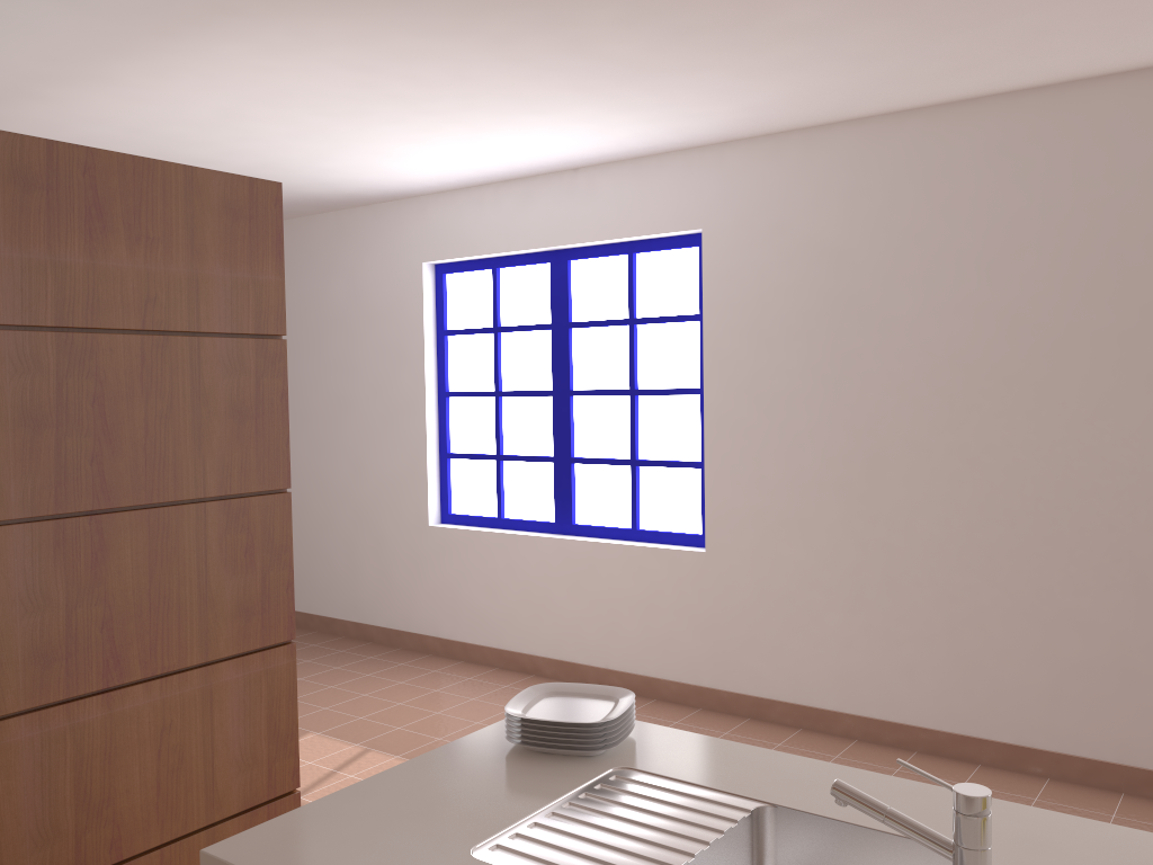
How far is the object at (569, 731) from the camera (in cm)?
187.3
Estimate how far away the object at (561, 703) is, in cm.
187.1
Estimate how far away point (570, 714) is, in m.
1.862
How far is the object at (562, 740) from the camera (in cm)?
187.4
